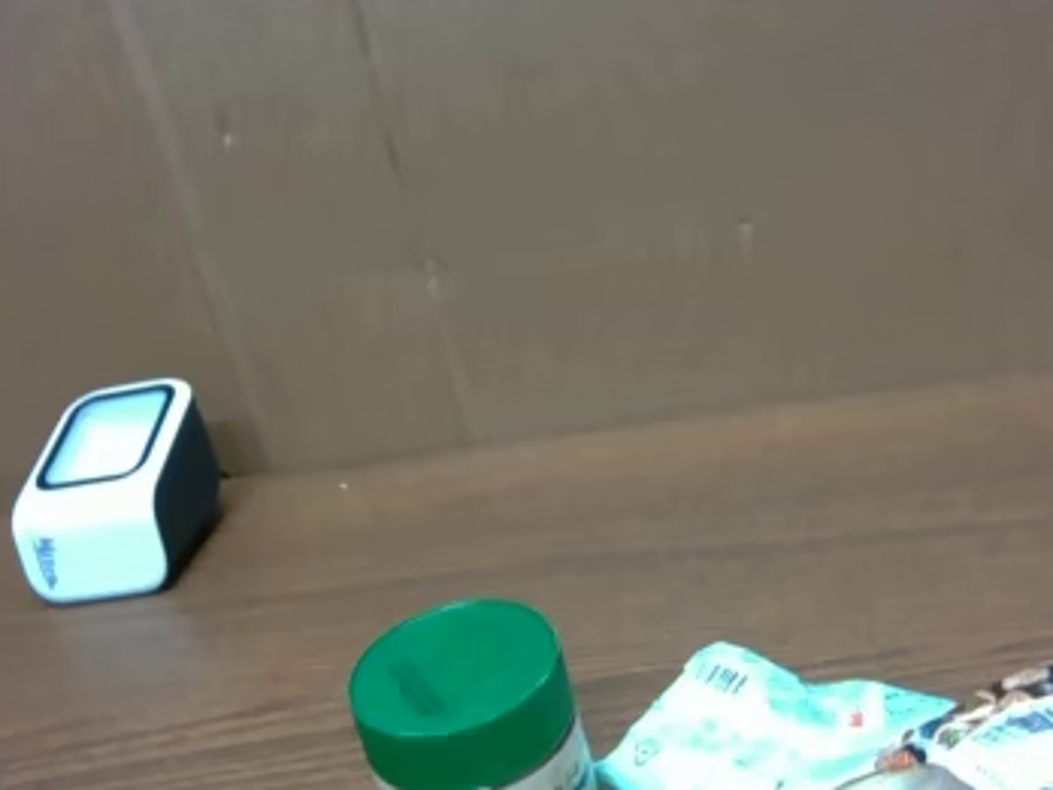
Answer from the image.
Is the white barcode scanner @ (x=116, y=510) farther from the left or right edge of the photo?
right
Which of the two gets the smaller horizontal pixel coordinate, the teal packet @ (x=748, y=740) or the green-lidded jar @ (x=461, y=682)?
the green-lidded jar
Poking the white barcode scanner @ (x=116, y=510) so it drifts away from the teal packet @ (x=748, y=740): right or left side, as the camera sees it?
right
If a level laser beam moves downward across the image from its top, which of the teal packet @ (x=748, y=740) or the white barcode scanner @ (x=116, y=510) does it cross first?
the white barcode scanner
